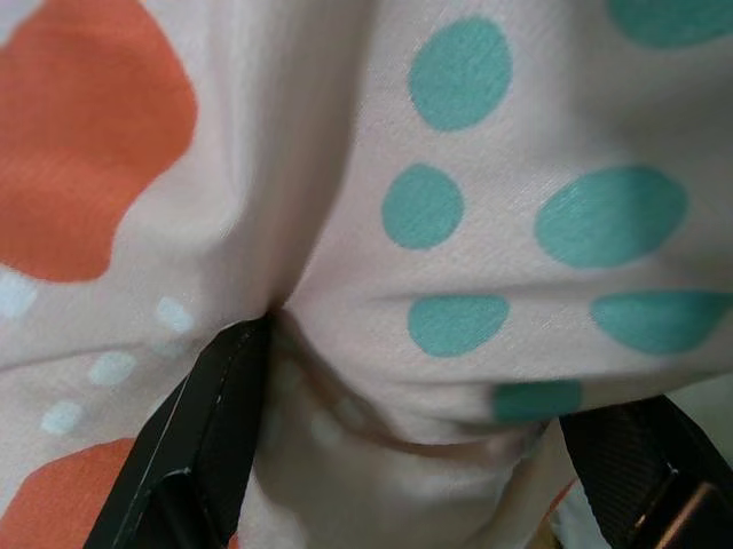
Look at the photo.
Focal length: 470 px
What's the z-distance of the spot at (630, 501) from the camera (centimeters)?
7
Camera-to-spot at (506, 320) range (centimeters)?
7
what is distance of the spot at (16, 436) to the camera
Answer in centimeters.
10
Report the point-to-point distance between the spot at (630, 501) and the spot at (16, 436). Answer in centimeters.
12
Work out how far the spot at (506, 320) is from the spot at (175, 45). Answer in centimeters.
6
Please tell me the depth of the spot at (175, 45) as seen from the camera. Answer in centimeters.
7
